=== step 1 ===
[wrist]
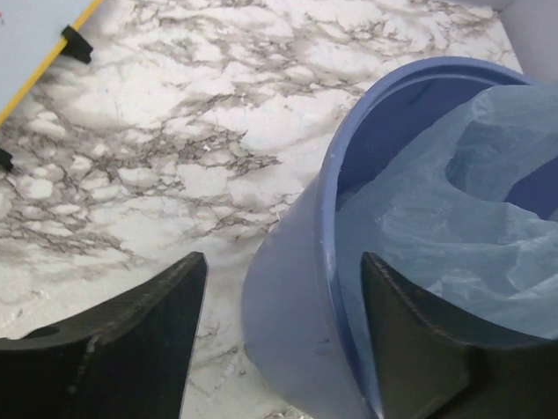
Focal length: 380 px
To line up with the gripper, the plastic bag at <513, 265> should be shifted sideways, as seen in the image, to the left.
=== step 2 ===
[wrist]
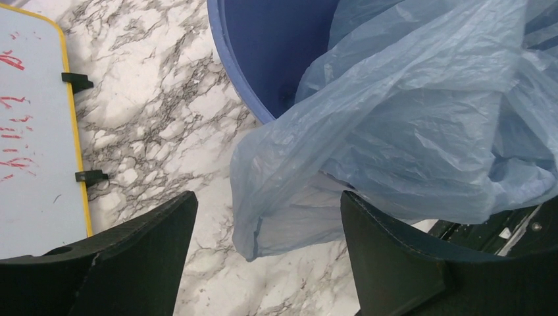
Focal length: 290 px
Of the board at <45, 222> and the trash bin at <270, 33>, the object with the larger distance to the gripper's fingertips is the board.
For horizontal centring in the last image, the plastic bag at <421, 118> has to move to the left.
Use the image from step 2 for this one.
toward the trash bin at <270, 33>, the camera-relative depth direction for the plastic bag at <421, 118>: farther
